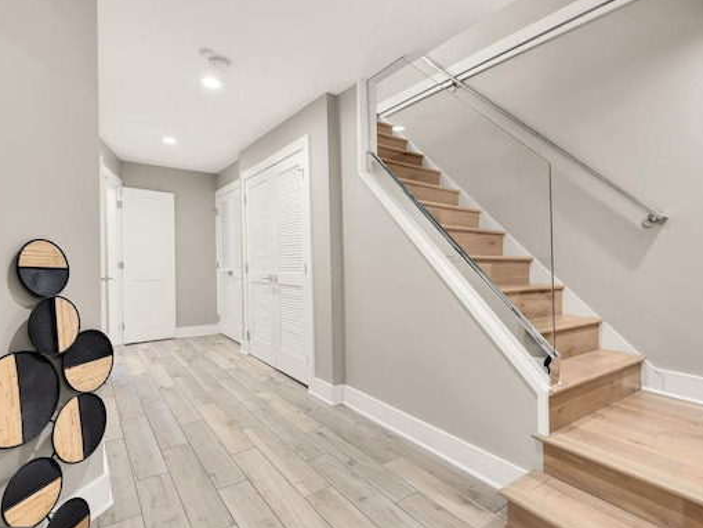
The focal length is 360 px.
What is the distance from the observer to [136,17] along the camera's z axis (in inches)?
85.6

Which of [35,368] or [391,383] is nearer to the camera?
[35,368]

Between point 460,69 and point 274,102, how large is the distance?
5.53 feet

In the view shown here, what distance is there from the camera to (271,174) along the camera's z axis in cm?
387

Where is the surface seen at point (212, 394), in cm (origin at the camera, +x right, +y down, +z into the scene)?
(-120, 115, 327)

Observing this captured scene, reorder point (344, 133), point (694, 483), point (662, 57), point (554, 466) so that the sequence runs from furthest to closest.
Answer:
1. point (344, 133)
2. point (662, 57)
3. point (554, 466)
4. point (694, 483)

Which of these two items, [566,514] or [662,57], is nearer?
[566,514]

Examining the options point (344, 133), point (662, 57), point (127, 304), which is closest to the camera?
point (662, 57)

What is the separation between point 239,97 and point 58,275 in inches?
86.9

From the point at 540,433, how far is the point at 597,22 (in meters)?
2.59

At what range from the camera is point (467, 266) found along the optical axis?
6.76 feet

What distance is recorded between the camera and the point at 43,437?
149 centimetres

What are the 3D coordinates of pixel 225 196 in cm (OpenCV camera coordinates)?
(-189, -103, 567)

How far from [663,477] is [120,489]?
2.47 metres

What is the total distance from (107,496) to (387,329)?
173 centimetres

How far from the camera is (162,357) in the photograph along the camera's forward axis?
4599 millimetres

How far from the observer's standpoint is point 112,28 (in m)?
2.29

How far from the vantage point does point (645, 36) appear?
6.62 feet

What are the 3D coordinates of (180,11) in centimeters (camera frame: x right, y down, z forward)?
(-95, -143, 211)

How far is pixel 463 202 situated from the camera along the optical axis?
318 centimetres

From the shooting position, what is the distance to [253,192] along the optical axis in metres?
4.28

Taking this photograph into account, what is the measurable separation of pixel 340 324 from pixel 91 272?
68.4 inches

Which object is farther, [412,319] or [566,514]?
[412,319]
